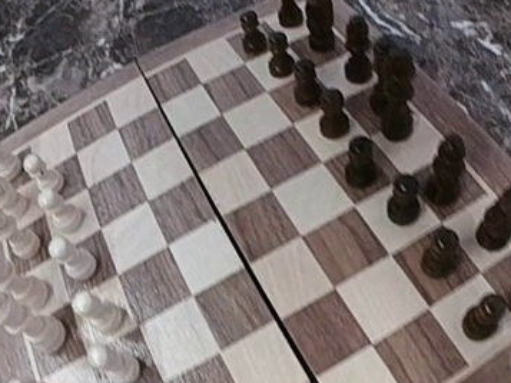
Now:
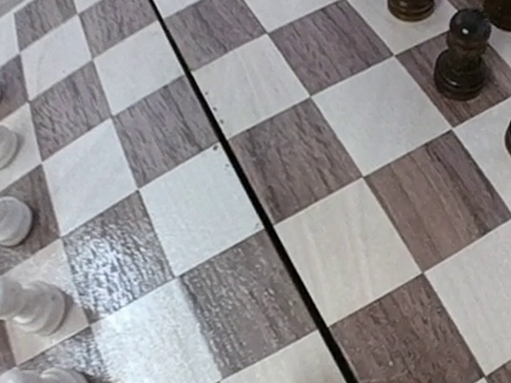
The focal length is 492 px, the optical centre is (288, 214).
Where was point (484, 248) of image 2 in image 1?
[371, 273]
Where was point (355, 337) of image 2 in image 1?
[296, 324]
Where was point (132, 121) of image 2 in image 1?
[162, 204]
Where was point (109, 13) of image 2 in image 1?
[140, 130]
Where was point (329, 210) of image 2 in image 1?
[281, 255]
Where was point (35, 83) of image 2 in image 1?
[90, 176]
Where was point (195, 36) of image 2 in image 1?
[199, 150]
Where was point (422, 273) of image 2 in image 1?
[334, 288]
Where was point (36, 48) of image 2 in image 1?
[88, 151]
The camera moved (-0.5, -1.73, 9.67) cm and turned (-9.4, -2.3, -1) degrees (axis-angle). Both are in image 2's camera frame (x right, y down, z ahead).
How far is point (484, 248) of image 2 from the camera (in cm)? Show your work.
In image 1: (371, 273)
Lens distortion: too large to triangulate
Estimated depth: about 12.0 cm
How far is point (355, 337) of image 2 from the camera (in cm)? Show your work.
In image 1: (296, 324)
Lens distortion: small
With the camera's turn undone = (296, 324) rotated by (9.4, 2.3, 1) degrees = (314, 242)
Shift in y = 242 - 337 = -95 px
Pixels from centre = 242 - 214 = 28 px
Depth = (focal length * move down - pixels from centre * move ahead) / shift = (492 * (-1.73) - 28 * 9.67) / (-95) = (-851.16 - 270.76) / (-95) = -1121.92 / (-95) = 11.8 cm
